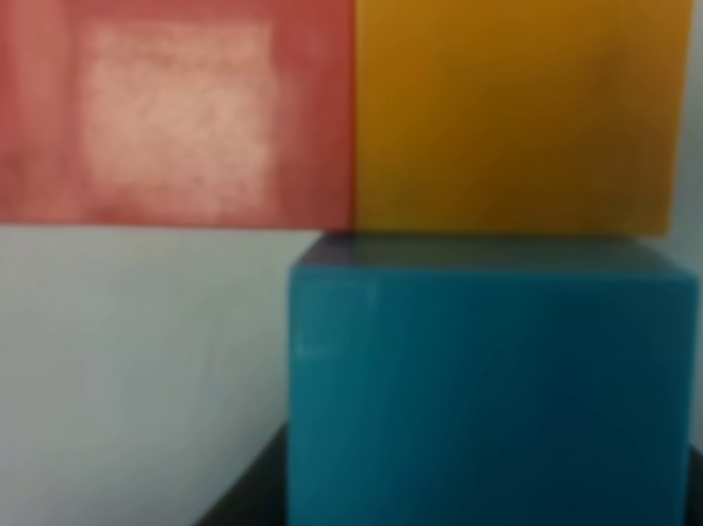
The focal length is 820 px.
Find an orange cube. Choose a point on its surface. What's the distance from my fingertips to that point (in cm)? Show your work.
Where the fingertips would meet: at (451, 451), depth ≈ 12.0 cm
Orange cube: at (526, 76), depth ≈ 10.3 cm
Forward = object depth − fingertip depth = 10.3 − 12.0 = -1.7 cm
Right of the fingertips ≈ 0.9 cm
Down from the fingertips ≈ -5.1 cm
Distance = √(forward² + right² + down²) = √((-1.7)² + 0.9² + (-5.1)²) = 5.5 cm
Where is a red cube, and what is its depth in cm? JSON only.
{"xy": [177, 72], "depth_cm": 10.2}
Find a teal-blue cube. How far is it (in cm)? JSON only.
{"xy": [493, 394], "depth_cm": 9.1}
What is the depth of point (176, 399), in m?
0.142
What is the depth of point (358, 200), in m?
0.106
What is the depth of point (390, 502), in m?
0.093
